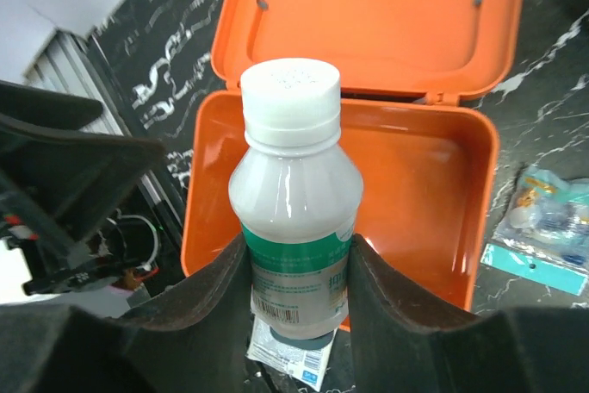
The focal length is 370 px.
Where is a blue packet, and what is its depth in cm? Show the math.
Pixel: (549, 227)
Opposite edges: (536, 256), (570, 181)
Span in the image = sqrt((570 - 536)**2 + (256 - 181)**2) = 82 px
Actual span ~ 6.9 cm
Depth = focal length * actual span / span in the image = 370 * 6.9 / 82 = 31.1 cm
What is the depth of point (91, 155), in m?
0.202
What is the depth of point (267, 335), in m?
0.397
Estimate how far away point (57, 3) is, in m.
0.477
